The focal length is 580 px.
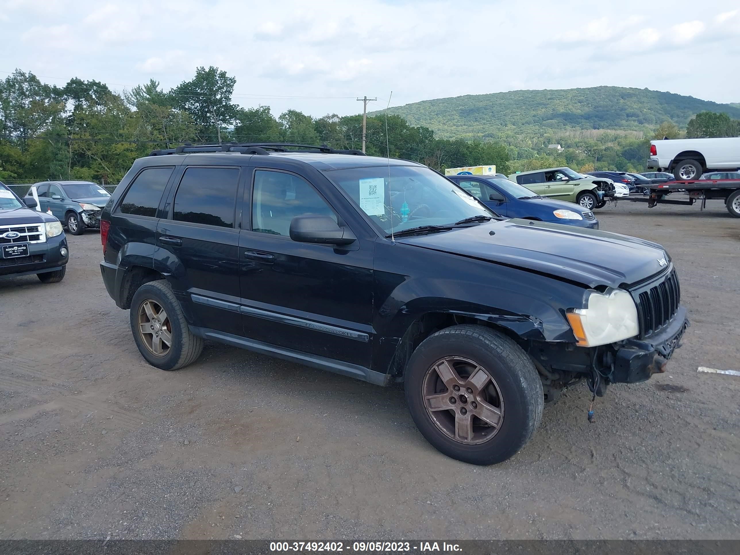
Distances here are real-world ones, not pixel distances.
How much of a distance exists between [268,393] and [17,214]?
632 centimetres

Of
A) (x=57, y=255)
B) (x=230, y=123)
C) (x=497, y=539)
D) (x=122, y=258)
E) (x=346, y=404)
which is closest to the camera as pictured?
(x=497, y=539)

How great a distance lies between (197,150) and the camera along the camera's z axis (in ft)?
17.9

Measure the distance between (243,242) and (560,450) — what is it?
269 centimetres

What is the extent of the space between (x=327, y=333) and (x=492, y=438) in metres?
1.32

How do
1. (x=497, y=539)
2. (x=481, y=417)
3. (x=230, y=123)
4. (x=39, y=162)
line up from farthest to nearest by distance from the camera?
(x=230, y=123) > (x=39, y=162) > (x=481, y=417) > (x=497, y=539)

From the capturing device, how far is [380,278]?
3709mm

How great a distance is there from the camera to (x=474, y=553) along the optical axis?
2730 mm

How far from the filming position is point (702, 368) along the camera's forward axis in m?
4.92

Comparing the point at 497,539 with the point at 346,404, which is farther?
the point at 346,404

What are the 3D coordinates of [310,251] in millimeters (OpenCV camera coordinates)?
(-413, -180, 4023)

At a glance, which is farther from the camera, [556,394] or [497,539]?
[556,394]

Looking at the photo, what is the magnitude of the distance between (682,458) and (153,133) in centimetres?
6748

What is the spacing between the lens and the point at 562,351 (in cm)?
330

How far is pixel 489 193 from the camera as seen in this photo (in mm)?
11836

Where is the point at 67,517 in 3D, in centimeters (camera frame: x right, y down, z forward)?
(-162, 129, 309)

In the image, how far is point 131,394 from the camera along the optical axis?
471 centimetres

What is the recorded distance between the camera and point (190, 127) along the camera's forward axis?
68.9 m

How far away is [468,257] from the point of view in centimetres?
349

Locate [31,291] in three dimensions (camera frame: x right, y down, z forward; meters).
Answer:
(-5.20, 0.21, 8.84)

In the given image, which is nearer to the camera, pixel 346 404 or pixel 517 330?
pixel 517 330

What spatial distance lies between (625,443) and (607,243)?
134 centimetres

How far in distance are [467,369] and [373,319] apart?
70 cm
